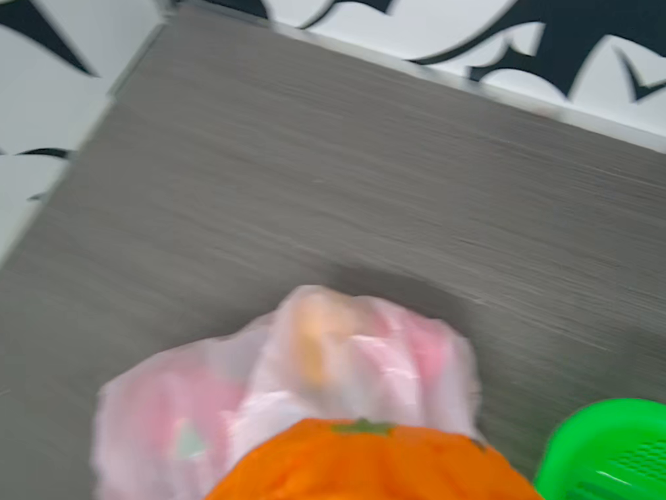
What distance separates the surface at (508, 314) from the camera?
Answer: Roughly 39.1cm.
Depth reading at the surface at (179, 361)?
Answer: It's about 34.5cm away.
Where along the depth axis is the surface at (487, 51), counting from the camera?
Answer: Depth: 48.3cm.
Let me know the depth of the surface at (340, 30).
Answer: Close to 55.5cm.
